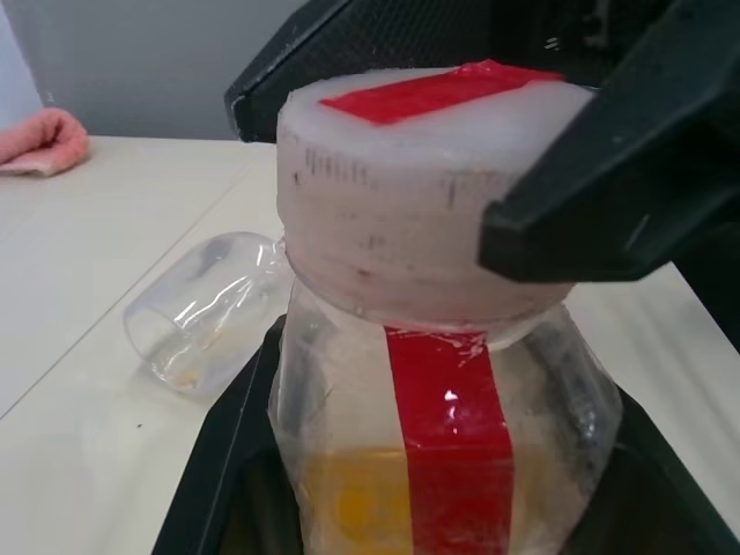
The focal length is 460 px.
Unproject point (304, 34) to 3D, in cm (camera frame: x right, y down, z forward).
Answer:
(-1.0, -3.6, 6.6)

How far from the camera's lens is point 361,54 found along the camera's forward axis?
68 mm

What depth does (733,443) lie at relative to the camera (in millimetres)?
218

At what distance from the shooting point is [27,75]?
2.284 ft

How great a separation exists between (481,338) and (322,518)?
0.107 ft

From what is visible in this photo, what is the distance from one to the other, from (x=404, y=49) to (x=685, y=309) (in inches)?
12.26

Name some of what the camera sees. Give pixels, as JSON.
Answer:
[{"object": "bottle", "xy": [446, 464]}, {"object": "wine glass", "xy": [202, 317]}]

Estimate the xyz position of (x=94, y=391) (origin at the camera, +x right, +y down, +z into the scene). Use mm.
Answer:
(-154, 61, 248)

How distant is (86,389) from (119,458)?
0.06 meters

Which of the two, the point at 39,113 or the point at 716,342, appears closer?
the point at 716,342

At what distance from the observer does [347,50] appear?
67mm

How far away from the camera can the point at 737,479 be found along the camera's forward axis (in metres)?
0.20

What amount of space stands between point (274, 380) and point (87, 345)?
0.879ft

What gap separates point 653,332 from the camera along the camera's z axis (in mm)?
281

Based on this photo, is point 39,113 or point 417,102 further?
point 39,113

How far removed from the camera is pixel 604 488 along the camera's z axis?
61 millimetres

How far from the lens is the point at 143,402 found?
24.1 centimetres

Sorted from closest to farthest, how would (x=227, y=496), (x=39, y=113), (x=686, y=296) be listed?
(x=227, y=496)
(x=686, y=296)
(x=39, y=113)
